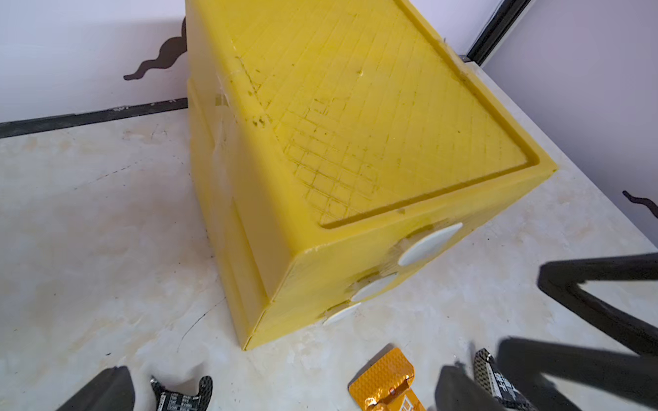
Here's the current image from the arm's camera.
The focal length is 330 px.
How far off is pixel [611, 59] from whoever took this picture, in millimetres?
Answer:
approx. 675 mm
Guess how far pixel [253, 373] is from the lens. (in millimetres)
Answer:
approx. 311 mm
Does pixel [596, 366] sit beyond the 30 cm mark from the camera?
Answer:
no
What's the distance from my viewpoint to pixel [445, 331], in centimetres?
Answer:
approx. 40.8 cm
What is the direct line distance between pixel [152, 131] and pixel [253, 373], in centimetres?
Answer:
approx. 30.4 cm
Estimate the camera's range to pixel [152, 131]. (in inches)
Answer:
approx. 15.9 in
